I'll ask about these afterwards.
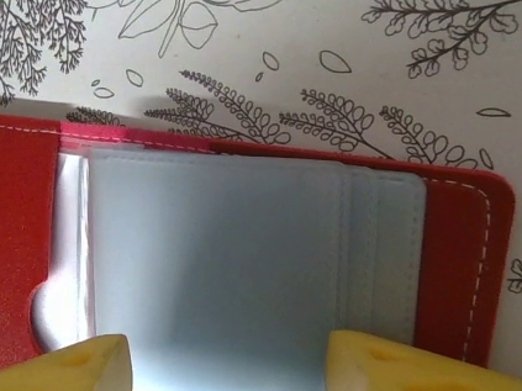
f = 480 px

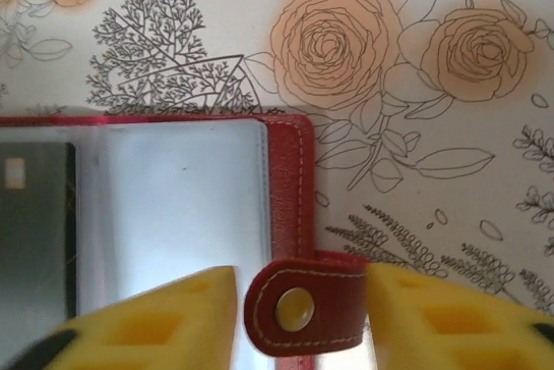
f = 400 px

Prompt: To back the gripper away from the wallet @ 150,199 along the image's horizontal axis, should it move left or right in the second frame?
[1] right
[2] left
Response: 1

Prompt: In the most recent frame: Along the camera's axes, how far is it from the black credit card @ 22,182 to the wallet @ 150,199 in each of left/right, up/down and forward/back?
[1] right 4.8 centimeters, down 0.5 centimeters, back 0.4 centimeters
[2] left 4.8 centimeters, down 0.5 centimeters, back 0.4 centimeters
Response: 1

